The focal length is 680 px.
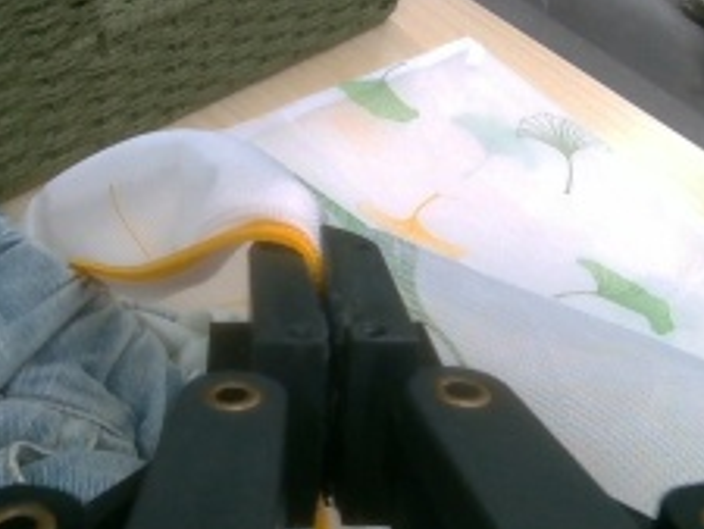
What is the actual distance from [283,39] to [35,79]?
159mm

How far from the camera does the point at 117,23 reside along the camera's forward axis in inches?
11.09

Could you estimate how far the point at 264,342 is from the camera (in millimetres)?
79

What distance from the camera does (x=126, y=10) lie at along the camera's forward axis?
28.1cm

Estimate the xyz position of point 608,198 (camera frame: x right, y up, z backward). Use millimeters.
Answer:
(142, 38, -408)

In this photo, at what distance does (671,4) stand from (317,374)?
7.401 ft

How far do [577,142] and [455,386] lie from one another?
0.387 m

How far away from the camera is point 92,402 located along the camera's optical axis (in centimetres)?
17.7

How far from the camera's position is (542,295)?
1.146 feet

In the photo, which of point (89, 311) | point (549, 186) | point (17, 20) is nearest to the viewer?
point (89, 311)

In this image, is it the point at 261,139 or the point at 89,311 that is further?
the point at 261,139

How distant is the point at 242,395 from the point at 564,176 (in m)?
0.368

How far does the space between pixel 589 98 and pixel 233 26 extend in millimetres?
245

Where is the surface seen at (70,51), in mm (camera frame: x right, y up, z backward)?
(-119, 91, -271)

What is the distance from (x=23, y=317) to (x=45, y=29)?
0.450 feet

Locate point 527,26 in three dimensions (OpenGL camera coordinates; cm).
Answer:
(43.4, 60.3, -178.2)

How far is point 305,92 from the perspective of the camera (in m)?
0.400

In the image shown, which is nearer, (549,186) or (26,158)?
(26,158)

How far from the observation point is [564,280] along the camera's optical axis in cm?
36.1

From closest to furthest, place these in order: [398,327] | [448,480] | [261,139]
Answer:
[448,480] → [398,327] → [261,139]

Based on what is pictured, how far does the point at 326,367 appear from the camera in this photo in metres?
0.081

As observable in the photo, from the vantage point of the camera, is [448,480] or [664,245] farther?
[664,245]

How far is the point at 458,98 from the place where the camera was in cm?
42.9
